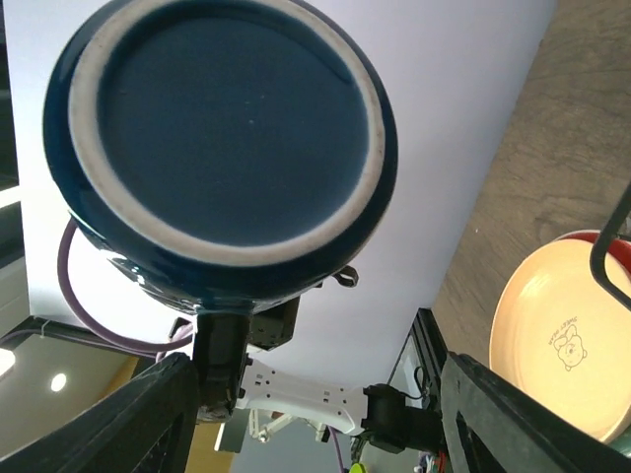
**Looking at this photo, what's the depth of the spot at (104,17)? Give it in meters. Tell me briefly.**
That's 0.084 m.

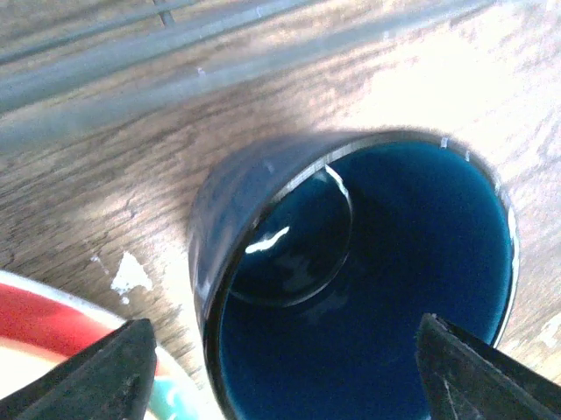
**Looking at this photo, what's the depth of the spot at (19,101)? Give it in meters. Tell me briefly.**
That's 0.118 m.

